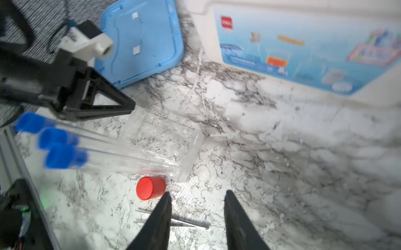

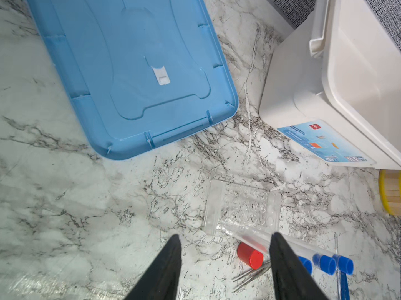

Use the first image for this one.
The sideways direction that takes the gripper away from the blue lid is right.
